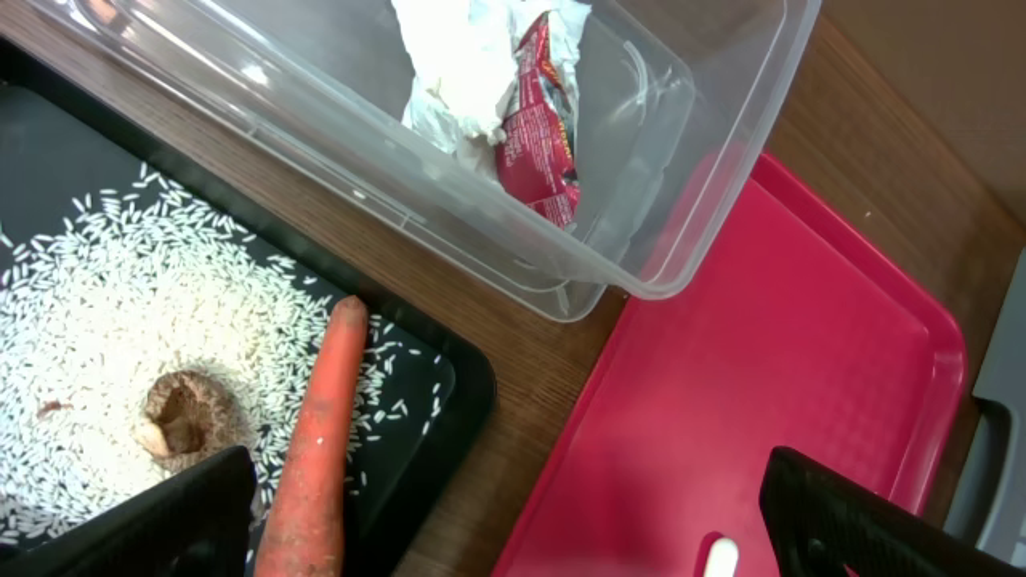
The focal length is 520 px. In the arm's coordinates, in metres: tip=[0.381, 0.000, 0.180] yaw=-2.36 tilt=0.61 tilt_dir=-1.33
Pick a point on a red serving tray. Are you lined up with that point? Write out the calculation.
Red serving tray: pixel (799, 355)
Spot straight below the gripper: (388, 373)
Gap right in the picture ≈ 0.287 m
Gap up in the picture ≈ 0.005 m
Picture right, in the arm's axes = (cos(yaw), sin(yaw)) = (cos(-2.36), sin(-2.36)) = (-0.710, -0.704)
Picture up, in the arm's axes = (-sin(yaw), cos(yaw)) = (0.704, -0.710)
Move = gap right × picture right + gap up × picture up = 0.287 × (-0.710, -0.704) + 0.005 × (0.704, -0.710) = (-0.200, -0.206) m
Goal = tip + move = (0.381, 0.000) + (-0.200, -0.206) = (0.181, -0.206) m
Distance to move = √((-0.200)² + (-0.206)²) = 0.287 m
Lined up (within 0.02 m)? 0.287 ≥ 0.02, so no
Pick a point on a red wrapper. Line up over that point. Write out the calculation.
Red wrapper: pixel (536, 165)
Spot straight below the gripper: (388, 373)
Gap right in the picture ≈ 0.060 m
Gap up in the picture ≈ 0.102 m
Picture right, in the arm's axes = (cos(yaw), sin(yaw)) = (cos(-2.36), sin(-2.36)) = (-0.710, -0.704)
Picture up, in the arm's axes = (-sin(yaw), cos(yaw)) = (0.704, -0.710)
Move = gap right × picture right + gap up × picture up = 0.060 × (-0.710, -0.704) + 0.102 × (0.704, -0.710) = (0.029, -0.115) m
Goal = tip + move = (0.381, 0.000) + (0.029, -0.115) = (0.410, -0.115) m
Distance to move = √(0.029² + (-0.115)²) = 0.119 m
Lined up before moving (within 0.02 m)? 0.119 ≥ 0.02, so no
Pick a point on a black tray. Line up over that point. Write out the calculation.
Black tray: pixel (66, 129)
Spot straight below the gripper: (388, 373)
Gap right in the picture ≈ -0.143 m
Gap up in the picture ≈ 0.110 m
Picture right, in the arm's axes = (cos(yaw), sin(yaw)) = (cos(-2.36), sin(-2.36)) = (-0.710, -0.704)
Picture up, in the arm's axes = (-sin(yaw), cos(yaw)) = (0.704, -0.710)
Move = gap right × picture right + gap up × picture up = -0.143 × (-0.710, -0.704) + 0.110 × (0.704, -0.710) = (0.179, 0.023) m
Goal = tip + move = (0.381, 0.000) + (0.179, 0.023) = (0.560, 0.023) m
Distance to move = √(0.179² + 0.023²) = 0.180 m
Lined up before moving (within 0.02 m)? 0.180 ≥ 0.02, so no
